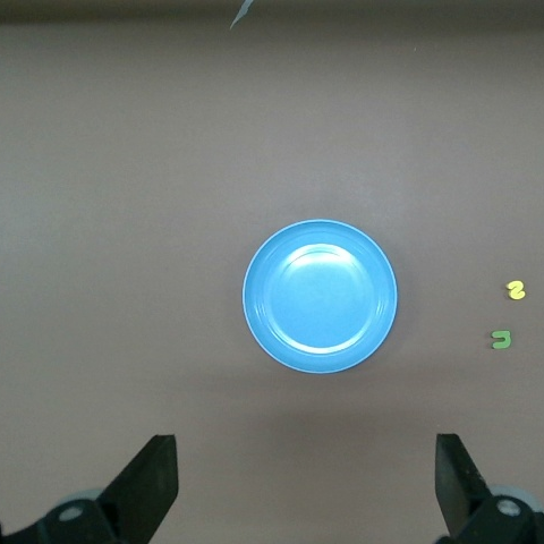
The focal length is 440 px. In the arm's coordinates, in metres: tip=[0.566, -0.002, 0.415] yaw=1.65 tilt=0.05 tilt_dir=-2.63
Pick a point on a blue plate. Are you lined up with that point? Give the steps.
Blue plate: at (321, 289)
Going straight down, the gripper lands at: (335, 310)
Error right in the image ≈ -0.018 m
Error up in the image ≈ 0.028 m
Image right, in the arm's axes = (cos(yaw), sin(yaw)) = (cos(1.65), sin(1.65)) = (-0.079, 0.997)
Image up, in the arm's axes = (-sin(yaw), cos(yaw)) = (-0.997, -0.079)
Move = error right × image right + error up × image up = -0.018 × (-0.079, 0.997) + 0.028 × (-0.997, -0.079) = (-0.026, -0.020) m
Goal = tip + move = (0.566, -0.002) + (-0.026, -0.020) = (0.540, -0.022) m
Length of the move = √((-0.026)² + (-0.020)²) = 0.033 m
Lined up (within 0.02 m)? 0.033 ≥ 0.02, so no
